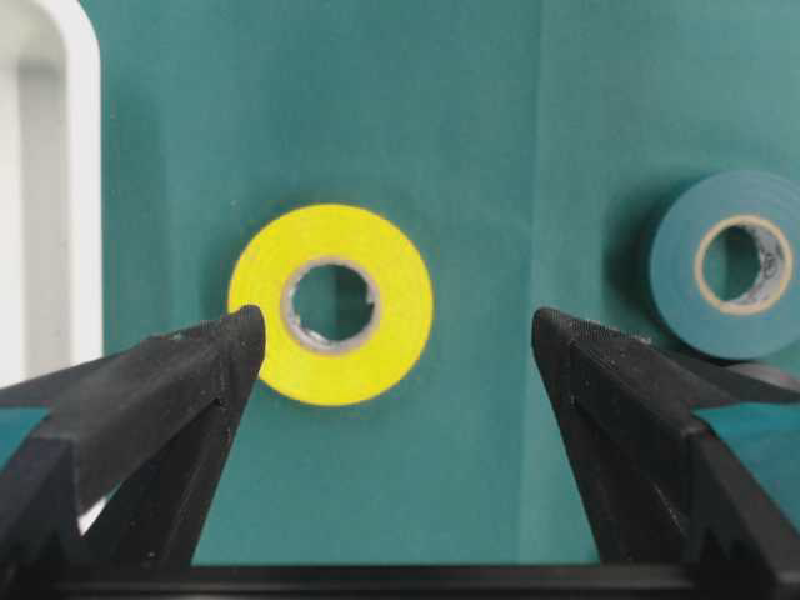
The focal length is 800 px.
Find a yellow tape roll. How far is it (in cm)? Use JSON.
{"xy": [313, 369], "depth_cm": 29.6}
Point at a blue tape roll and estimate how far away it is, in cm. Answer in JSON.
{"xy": [751, 325], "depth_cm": 30.0}
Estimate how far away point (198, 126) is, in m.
0.305
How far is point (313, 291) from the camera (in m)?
0.312
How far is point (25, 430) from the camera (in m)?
0.097
